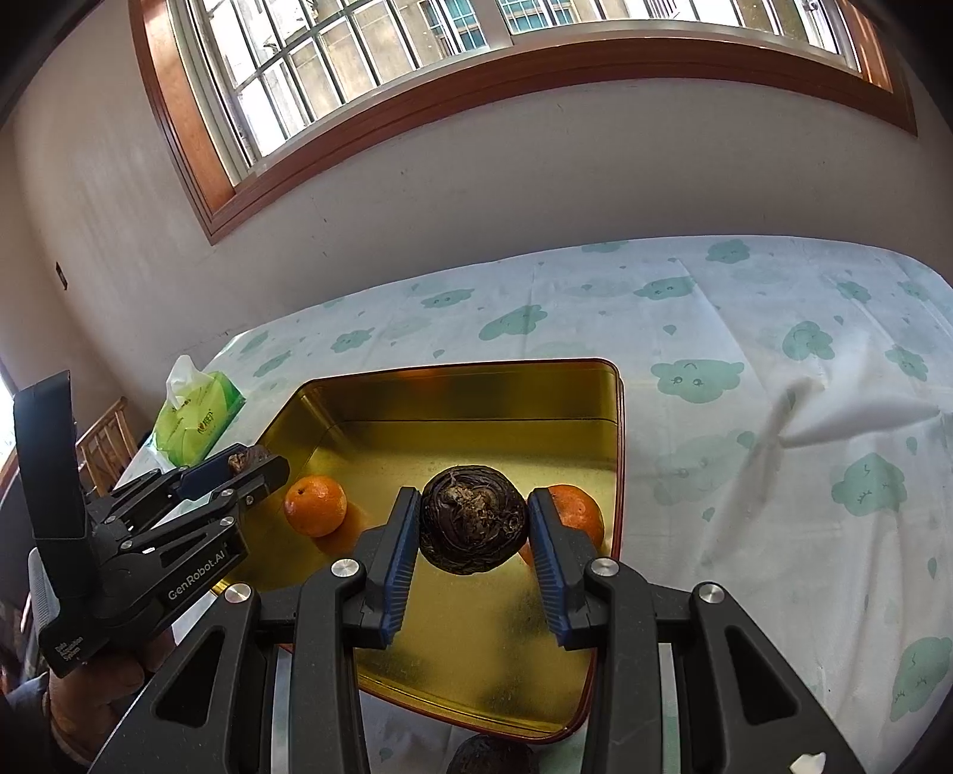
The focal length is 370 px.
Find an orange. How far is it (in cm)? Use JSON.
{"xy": [315, 501], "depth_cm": 20.3}
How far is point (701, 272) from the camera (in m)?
0.307
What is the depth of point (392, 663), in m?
0.144
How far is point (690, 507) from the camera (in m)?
0.157
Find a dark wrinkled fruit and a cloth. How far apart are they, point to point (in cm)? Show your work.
Dark wrinkled fruit: pixel (475, 520), depth: about 10.6 cm
Cloth: pixel (785, 372), depth: about 18.5 cm
Difference in the image plane: about 22.3 cm
Depth difference = 18.5 - 10.6 = 7.9 cm
Straight-line distance = sqrt(difference in the image plane^2 + depth difference^2) = sqrt(22.3^2 + 7.9^2) = 23.7 cm
